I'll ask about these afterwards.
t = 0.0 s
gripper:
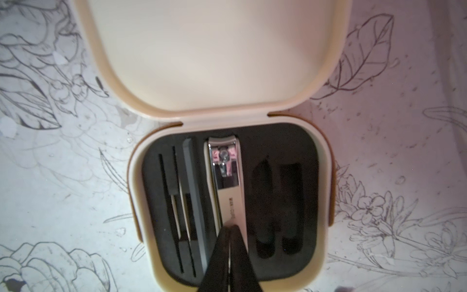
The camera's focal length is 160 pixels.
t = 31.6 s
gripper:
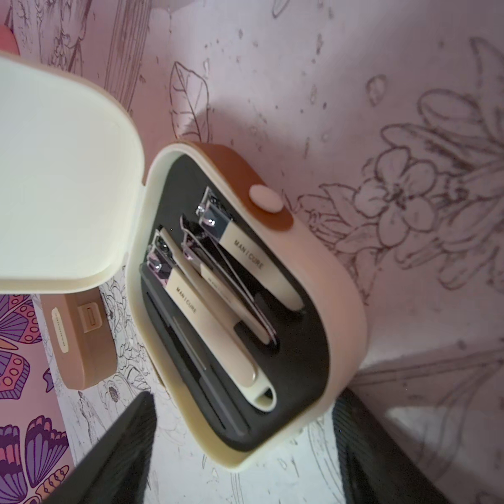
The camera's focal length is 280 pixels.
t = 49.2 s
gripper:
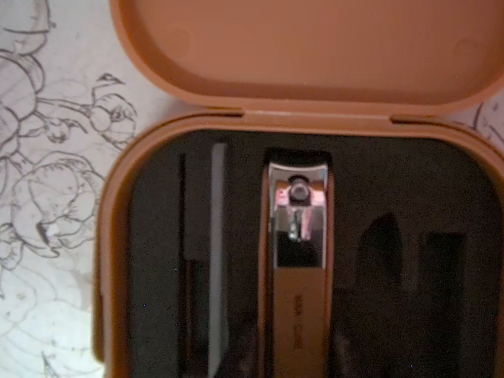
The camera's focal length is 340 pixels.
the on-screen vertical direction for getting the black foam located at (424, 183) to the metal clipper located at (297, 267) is down
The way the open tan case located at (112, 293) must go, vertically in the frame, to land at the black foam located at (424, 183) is up.
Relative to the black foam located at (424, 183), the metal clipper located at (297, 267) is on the left in the image.
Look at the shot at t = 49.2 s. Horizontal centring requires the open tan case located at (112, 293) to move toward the right.
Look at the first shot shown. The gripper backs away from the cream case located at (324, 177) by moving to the left.
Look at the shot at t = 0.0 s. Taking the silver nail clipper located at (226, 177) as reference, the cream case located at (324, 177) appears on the right side in the photo.
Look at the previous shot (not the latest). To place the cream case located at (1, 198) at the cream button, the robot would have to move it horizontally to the right in the image.
